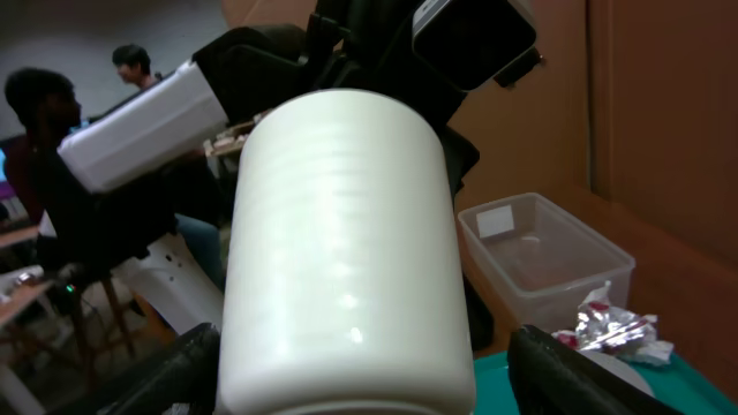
Along the viewing direction, how far away is point (567, 236), in cm? Digits only.

71.4

Could you work out the distance between point (398, 269) and point (284, 173), in cm? Digits only.

3.9

Point (398, 269) closer than 4 centimeters to the lens?

no

whether point (284, 173) is farther from the viewer than point (452, 378)

yes

Depth reading at point (332, 371), in cm? Digits only.

7.0

How far from the camera would you say point (250, 200) is, in cm? Digits only.

10.0

Report the depth value at point (253, 164). In cm, please. Digits only.

10.7

Distance of point (332, 371) relative to point (452, 378), in cm? Digits only.

2.5

